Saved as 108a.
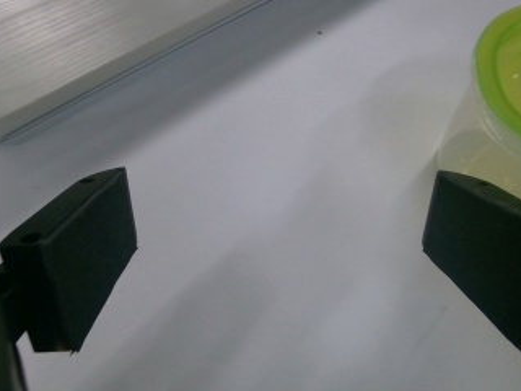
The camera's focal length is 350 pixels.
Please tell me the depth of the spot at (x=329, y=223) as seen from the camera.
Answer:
161 mm
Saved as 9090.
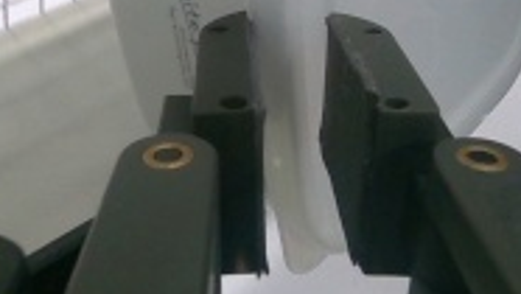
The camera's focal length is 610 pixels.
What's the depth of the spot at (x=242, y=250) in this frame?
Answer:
91 mm
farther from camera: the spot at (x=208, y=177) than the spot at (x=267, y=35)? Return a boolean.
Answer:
false
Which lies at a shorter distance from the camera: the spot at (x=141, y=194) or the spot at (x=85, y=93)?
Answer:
the spot at (x=141, y=194)
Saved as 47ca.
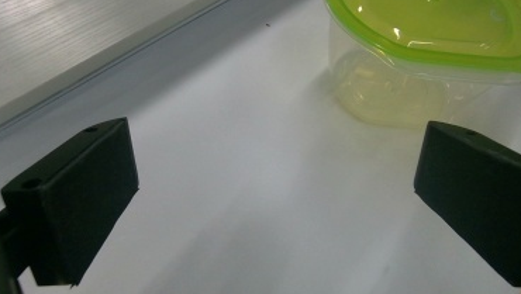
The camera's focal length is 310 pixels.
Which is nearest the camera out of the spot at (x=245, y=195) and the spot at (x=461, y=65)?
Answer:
the spot at (x=461, y=65)
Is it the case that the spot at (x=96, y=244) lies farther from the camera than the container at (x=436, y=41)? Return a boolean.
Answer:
false
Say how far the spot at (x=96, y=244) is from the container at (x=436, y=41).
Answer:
140 mm
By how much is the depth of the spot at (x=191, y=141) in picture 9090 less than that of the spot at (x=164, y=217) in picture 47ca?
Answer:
63 mm
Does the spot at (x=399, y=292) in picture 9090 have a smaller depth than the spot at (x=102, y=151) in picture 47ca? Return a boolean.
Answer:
false
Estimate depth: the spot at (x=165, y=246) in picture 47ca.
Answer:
135 mm
